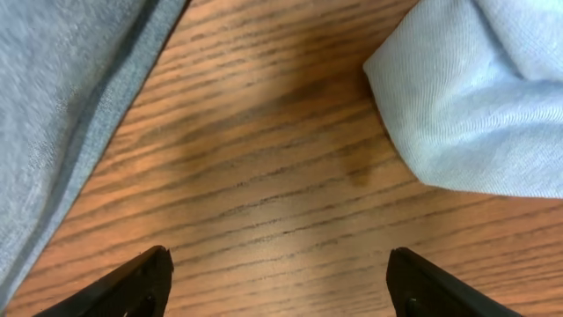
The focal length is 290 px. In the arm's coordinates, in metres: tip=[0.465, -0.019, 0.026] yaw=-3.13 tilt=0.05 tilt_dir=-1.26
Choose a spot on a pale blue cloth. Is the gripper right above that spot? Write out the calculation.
Pale blue cloth: at (464, 70)
Spot straight below the gripper: (279, 211)
Offset right in the image ≈ 0.062 m
Offset up in the image ≈ 0.059 m
Image right, in the arm's axes = (cos(yaw), sin(yaw)) = (cos(-3.13), sin(-3.13)) = (-1.000, -0.012)
Image up, in the arm's axes = (-sin(yaw), cos(yaw)) = (0.012, -1.000)
Move = offset right × image right + offset up × image up = 0.062 × (-1.000, -0.012) + 0.059 × (0.012, -1.000) = (-0.061, -0.060) m
Target = tip + move = (0.465, -0.019) + (-0.061, -0.060) = (0.404, -0.079) m
Distance to move = √((-0.061)² + (-0.060)²) = 0.086 m
Lined up (within 0.02 m)? 0.086 ≥ 0.02, so no
